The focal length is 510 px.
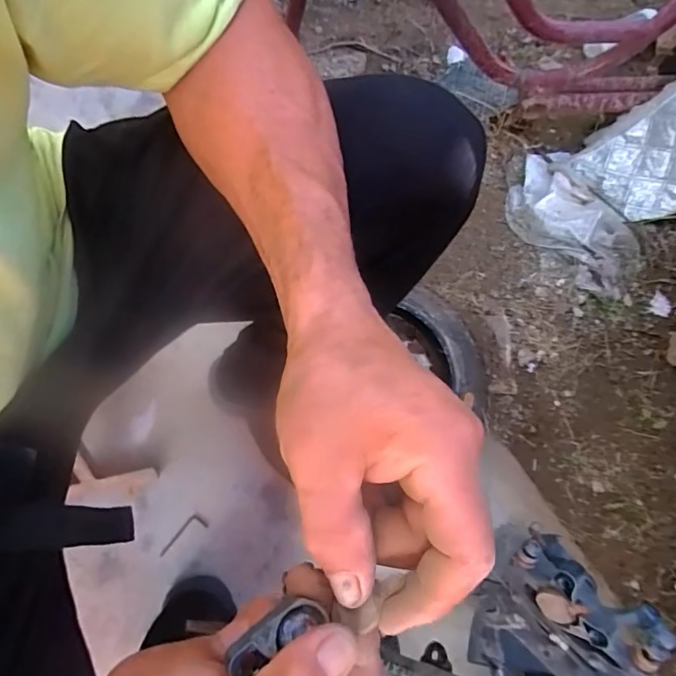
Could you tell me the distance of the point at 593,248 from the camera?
0.928 meters

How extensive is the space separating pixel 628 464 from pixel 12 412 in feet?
2.869

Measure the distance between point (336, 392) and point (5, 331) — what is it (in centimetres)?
20.9

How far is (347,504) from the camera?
0.190 meters

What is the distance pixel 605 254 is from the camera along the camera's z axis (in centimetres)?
93.2

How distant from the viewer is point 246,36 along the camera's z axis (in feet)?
0.967

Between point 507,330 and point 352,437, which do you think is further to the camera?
point 507,330

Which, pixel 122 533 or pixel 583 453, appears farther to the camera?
pixel 583 453

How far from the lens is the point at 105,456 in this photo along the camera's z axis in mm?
766

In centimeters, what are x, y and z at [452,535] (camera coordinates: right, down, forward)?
(4.1, 7.0, 18.1)

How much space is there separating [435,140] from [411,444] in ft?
0.776

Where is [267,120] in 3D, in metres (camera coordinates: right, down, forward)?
(-0.039, -0.119, 0.278)

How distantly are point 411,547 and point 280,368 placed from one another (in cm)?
48.2

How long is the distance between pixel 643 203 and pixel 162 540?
103.9 cm

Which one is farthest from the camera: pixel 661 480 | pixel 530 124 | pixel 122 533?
pixel 530 124

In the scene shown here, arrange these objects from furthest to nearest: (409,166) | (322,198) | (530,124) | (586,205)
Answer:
(530,124), (586,205), (409,166), (322,198)

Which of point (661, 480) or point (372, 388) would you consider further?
point (661, 480)

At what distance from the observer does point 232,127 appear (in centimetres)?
28.9

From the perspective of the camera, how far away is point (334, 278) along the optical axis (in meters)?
0.234

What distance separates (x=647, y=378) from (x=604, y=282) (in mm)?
184

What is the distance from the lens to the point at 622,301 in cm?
92.7

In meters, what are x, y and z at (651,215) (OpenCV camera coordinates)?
(0.601, -0.234, 0.971)

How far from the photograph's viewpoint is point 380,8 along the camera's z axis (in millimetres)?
1194
